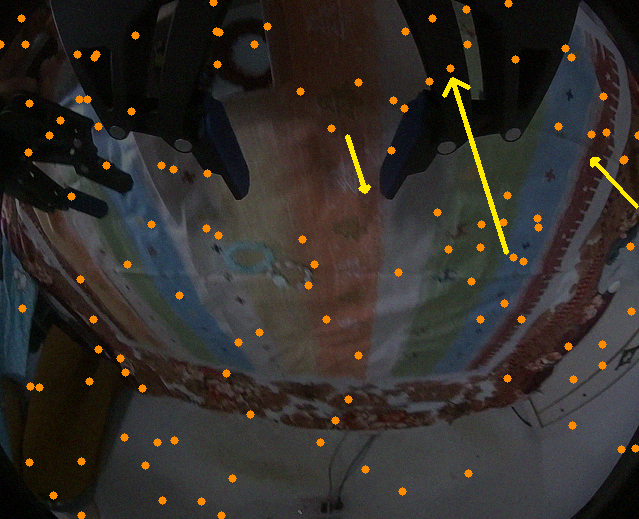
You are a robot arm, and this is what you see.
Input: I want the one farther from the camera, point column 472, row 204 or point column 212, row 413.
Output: point column 212, row 413
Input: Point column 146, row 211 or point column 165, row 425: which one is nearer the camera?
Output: point column 146, row 211
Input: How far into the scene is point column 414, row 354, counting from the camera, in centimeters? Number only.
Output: 48.8
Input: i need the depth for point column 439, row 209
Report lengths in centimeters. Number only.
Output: 25.5
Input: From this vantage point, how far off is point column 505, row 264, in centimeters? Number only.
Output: 29.3
